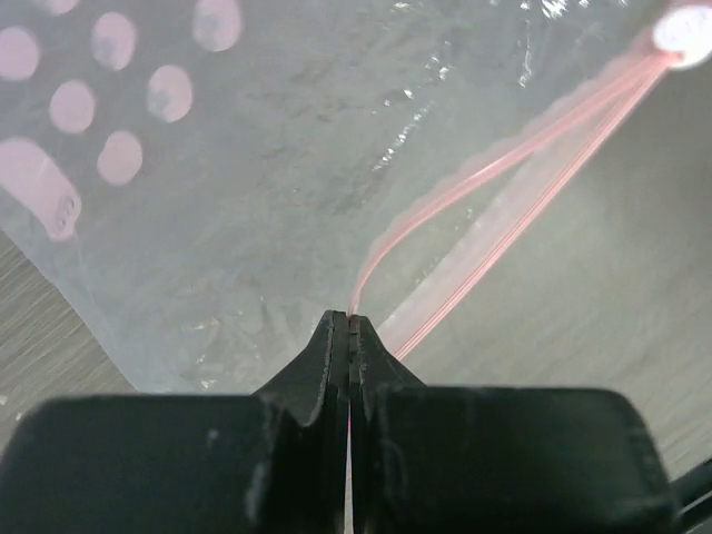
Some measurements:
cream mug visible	no
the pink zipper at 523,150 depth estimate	252 millimetres
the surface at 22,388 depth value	281 millimetres
